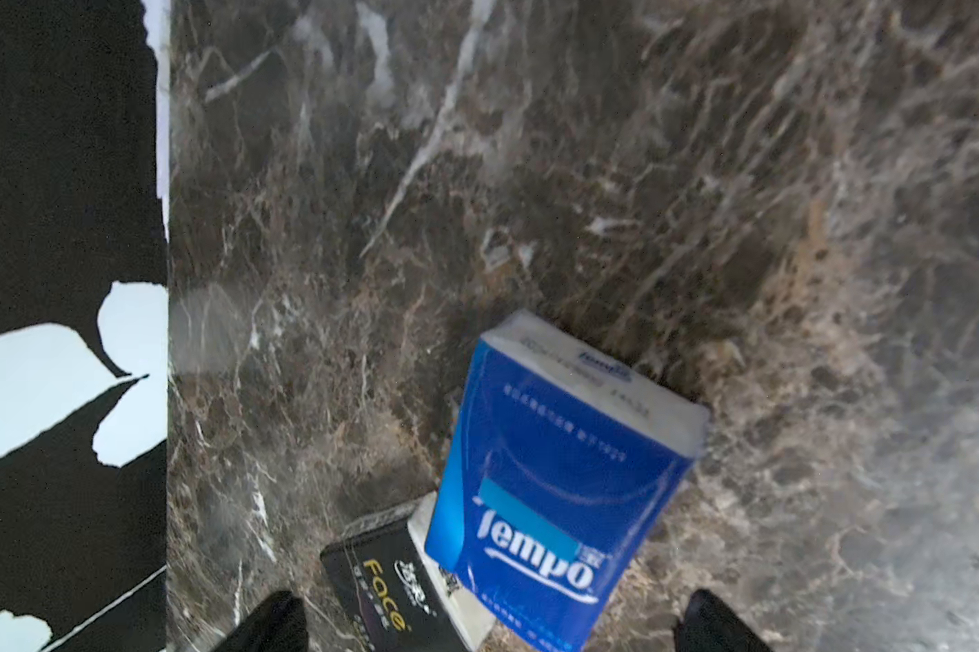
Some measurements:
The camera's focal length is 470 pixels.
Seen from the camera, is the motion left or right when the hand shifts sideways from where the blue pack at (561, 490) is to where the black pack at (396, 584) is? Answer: left
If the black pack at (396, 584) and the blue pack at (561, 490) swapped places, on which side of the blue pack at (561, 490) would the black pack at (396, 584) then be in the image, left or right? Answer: right
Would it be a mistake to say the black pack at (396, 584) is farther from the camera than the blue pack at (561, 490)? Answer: no
